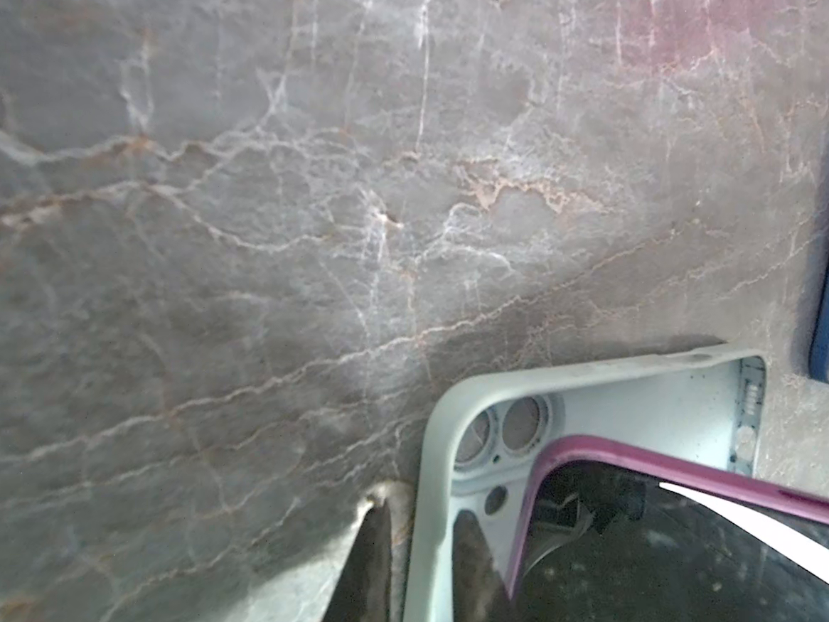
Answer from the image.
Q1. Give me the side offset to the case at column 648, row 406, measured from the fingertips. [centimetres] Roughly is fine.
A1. Right 7 centimetres.

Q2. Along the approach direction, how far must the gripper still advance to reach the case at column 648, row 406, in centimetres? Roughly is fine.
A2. 5 centimetres.

